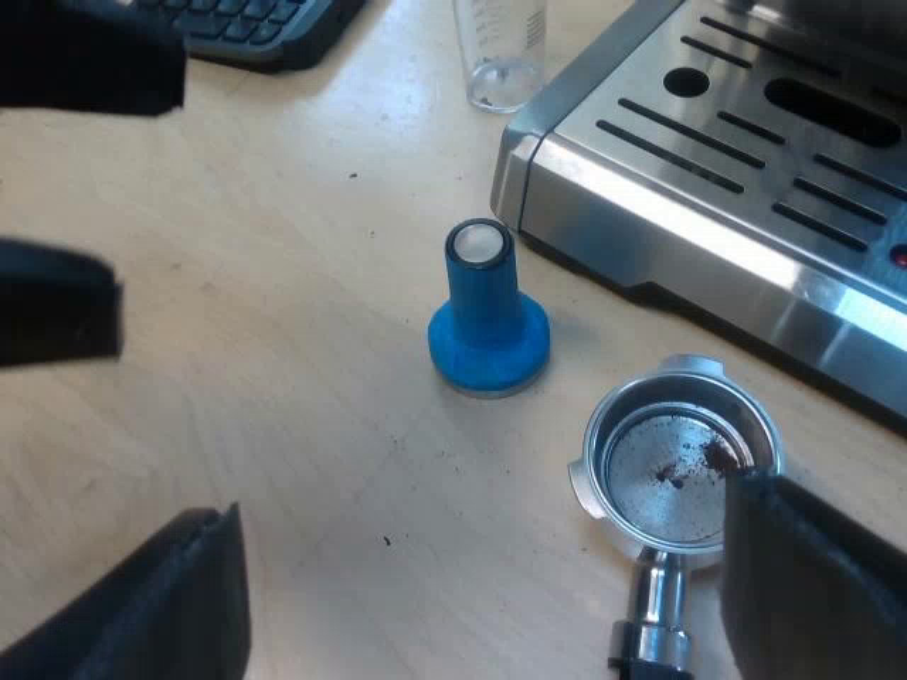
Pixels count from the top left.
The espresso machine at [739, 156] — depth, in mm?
approximately 343 mm
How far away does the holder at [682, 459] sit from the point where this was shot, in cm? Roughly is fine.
approximately 28 cm
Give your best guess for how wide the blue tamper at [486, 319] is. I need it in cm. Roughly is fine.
approximately 4 cm
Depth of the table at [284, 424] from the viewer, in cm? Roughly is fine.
approximately 36 cm
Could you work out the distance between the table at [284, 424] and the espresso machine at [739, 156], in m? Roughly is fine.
approximately 0.21 m
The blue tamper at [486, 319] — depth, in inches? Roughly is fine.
approximately 13 in
